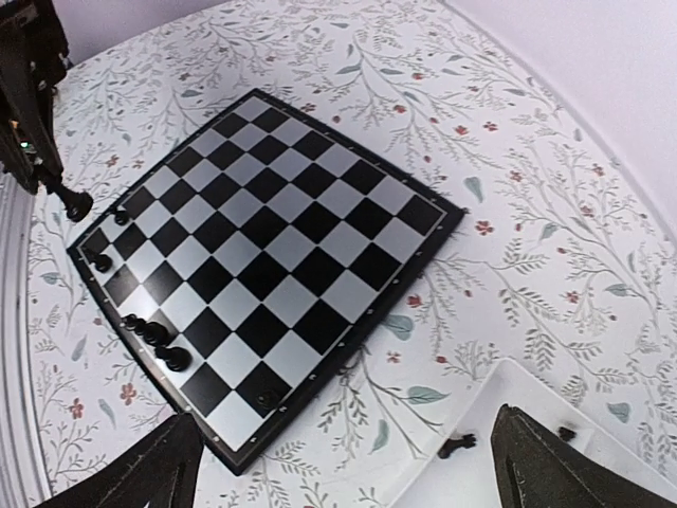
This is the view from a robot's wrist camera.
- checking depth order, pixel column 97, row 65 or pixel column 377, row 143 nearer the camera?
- pixel column 377, row 143
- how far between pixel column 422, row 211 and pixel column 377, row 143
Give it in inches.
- ~4.0 inches
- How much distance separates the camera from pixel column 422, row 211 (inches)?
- ~11.9 inches
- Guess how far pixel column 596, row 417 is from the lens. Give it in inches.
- ~9.0 inches
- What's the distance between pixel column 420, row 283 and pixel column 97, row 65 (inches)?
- ~26.3 inches
